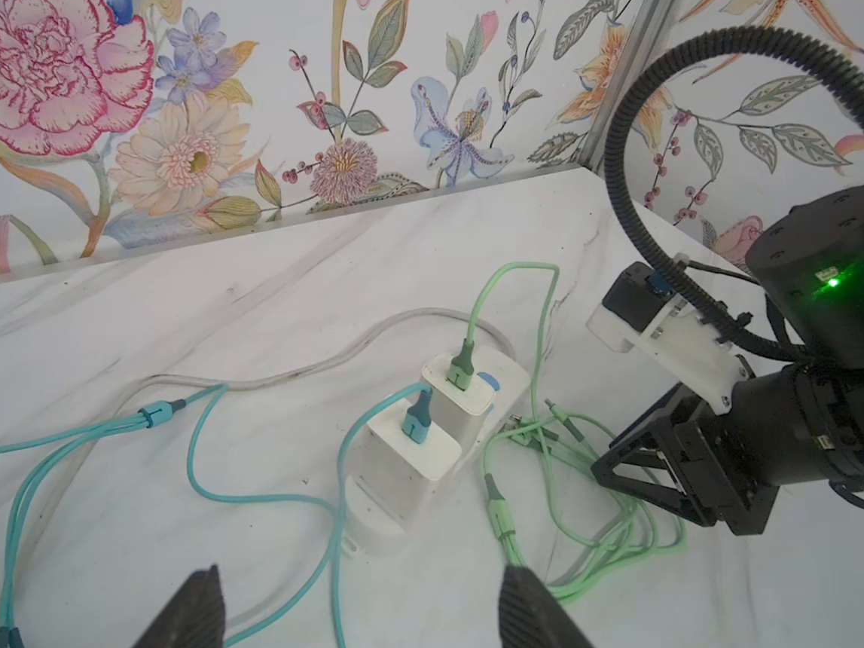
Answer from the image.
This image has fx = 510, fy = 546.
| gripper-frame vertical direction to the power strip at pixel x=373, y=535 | down |
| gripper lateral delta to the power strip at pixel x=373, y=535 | 0.6cm right |
